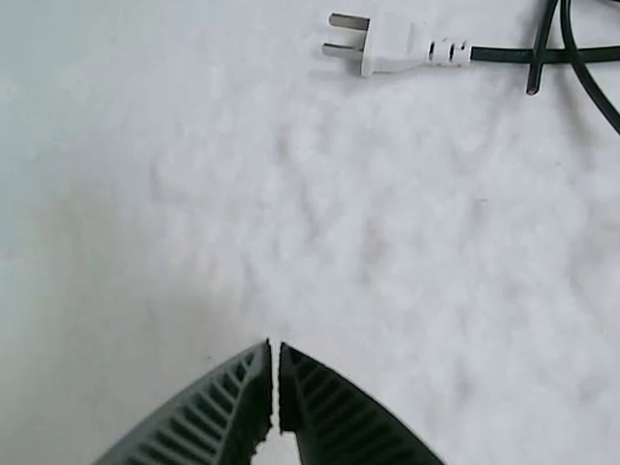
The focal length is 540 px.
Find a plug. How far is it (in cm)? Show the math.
Pixel: (393, 45)
Edge pixels: (323, 44), (469, 44)
Apparent size = 469 - 323 = 146 px
Actual size ≈ 5.3 cm
Distance = focal length · actual size / apparent size = 540 · 5.3 / 146 = 19.6 cm
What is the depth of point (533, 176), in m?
0.180
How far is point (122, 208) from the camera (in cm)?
20.6
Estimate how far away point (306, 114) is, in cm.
20.3
